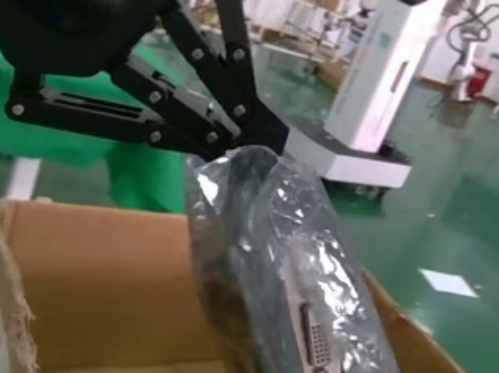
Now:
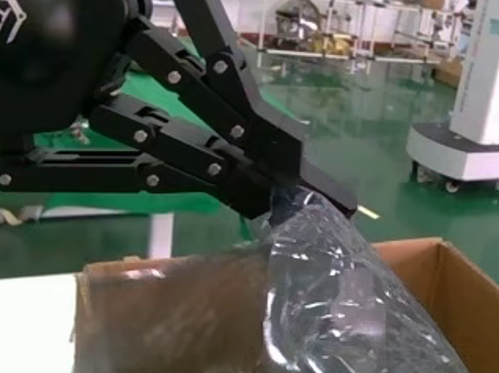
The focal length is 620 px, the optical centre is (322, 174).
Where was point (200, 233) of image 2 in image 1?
[57, 185]
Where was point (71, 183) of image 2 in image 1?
[78, 125]
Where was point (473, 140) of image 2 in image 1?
[343, 143]
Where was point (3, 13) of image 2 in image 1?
out of view
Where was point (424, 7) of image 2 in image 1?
[318, 4]
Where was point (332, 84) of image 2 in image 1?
hidden
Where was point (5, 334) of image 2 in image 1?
out of view
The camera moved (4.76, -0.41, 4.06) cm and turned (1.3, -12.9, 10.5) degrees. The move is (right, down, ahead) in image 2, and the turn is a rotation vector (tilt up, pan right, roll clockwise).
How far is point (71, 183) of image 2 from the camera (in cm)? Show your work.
Same point in image 1: (78, 125)
Lens distortion: small
Corrected for the turn = (78, 125) rotated by (-1.3, 12.9, -10.5) degrees = (225, 172)
Disparity in x = 225 - 71 = 154 px
Pixels from centre = 225 - 322 = -97 px
Depth = (focal length * move right - pixels from centre * move ahead) / disparity = (620 * 4.76 - (-97) * 4.06) / 154 = (2951.2 - (-393.82)) / 154 = 3345.02 / 154 = 21.7 cm
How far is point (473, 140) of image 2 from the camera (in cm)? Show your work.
Same point in image 1: (343, 143)
Lens distortion: small
Corrected for the turn = (343, 143) rotated by (-1.3, 12.9, -10.5) degrees = (480, 140)
Disparity in x = 480 - 473 = 7 px, too small to triangulate
Estimated depth ≈ 315.6 cm
